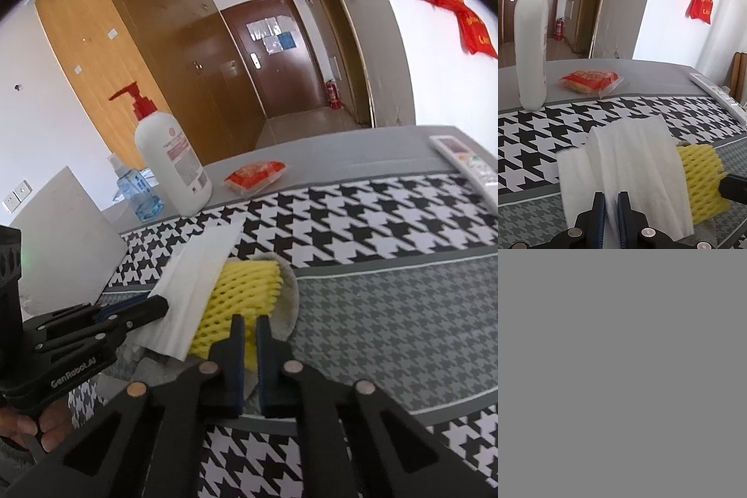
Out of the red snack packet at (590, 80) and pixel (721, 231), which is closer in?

pixel (721, 231)

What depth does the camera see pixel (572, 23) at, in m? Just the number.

2.513

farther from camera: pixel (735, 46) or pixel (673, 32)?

pixel (735, 46)

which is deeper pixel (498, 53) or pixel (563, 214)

pixel (498, 53)

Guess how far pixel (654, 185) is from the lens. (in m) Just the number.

0.123

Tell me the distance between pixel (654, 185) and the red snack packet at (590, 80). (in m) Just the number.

0.183

